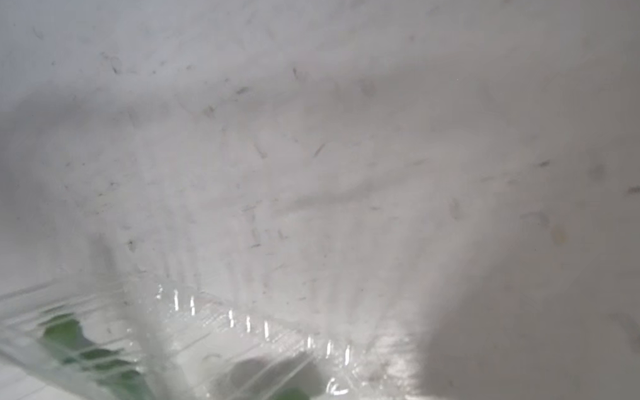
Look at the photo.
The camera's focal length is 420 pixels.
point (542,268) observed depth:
7.9 centimeters
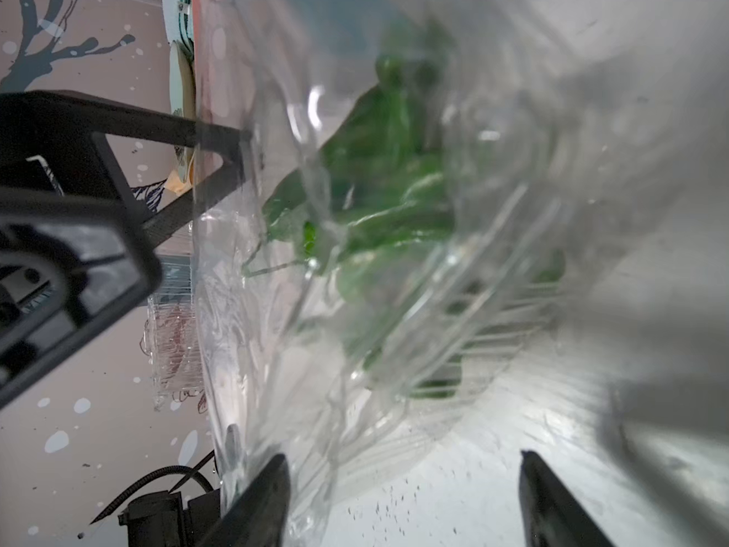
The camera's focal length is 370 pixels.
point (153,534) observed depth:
45.1 centimeters
